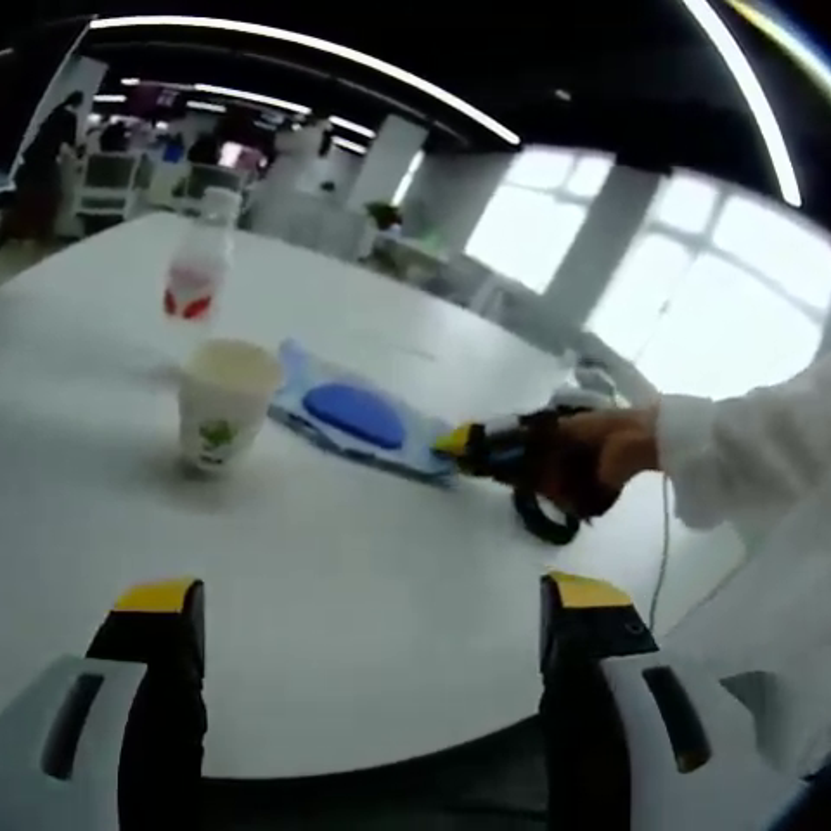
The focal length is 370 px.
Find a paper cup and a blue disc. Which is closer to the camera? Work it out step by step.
Paper cup: pixel (231, 367), depth ≈ 25.3 cm
Blue disc: pixel (347, 407), depth ≈ 37.6 cm
Depths: 25.3 < 37.6
Closer to the camera: paper cup
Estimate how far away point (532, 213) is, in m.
3.174
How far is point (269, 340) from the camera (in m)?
0.455
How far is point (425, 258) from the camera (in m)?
3.230
